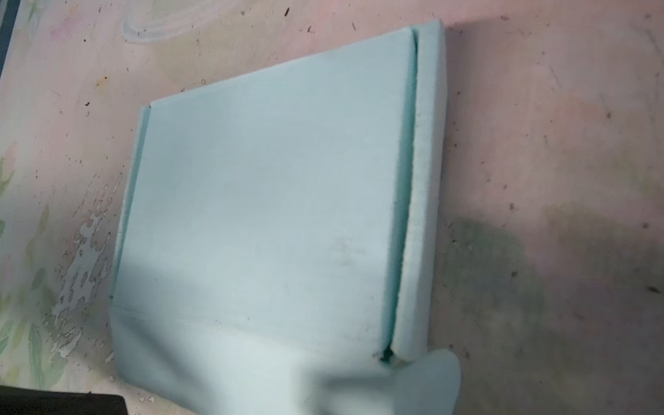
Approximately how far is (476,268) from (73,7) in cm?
48.0

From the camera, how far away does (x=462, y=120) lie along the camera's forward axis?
0.477ft

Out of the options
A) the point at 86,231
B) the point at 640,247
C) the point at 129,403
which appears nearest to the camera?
the point at 640,247

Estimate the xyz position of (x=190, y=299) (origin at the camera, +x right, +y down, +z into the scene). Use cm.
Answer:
(-6.1, 3.7, 13.6)

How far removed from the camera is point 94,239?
0.26 metres

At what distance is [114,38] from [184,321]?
0.30 meters

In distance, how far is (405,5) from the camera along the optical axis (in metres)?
0.17

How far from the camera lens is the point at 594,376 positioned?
0.336ft

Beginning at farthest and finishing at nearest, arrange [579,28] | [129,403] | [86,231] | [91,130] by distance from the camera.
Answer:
[91,130], [86,231], [129,403], [579,28]

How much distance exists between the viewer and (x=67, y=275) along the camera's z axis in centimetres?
27.2

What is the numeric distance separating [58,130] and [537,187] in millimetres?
419

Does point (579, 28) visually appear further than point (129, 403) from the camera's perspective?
No

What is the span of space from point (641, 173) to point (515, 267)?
0.154ft

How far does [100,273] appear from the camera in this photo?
0.25 meters

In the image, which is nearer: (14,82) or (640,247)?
(640,247)

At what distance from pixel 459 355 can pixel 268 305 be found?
0.244 feet

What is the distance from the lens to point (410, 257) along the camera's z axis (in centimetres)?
10.0

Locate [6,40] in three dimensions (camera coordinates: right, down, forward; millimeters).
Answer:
(-489, -230, 522)

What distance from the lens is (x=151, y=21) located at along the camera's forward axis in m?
0.29

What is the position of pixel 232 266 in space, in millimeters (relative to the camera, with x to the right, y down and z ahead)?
(-40, 23, 131)

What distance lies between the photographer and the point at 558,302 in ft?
0.37

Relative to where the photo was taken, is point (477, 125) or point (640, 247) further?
point (477, 125)

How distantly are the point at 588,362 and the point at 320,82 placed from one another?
0.13 metres
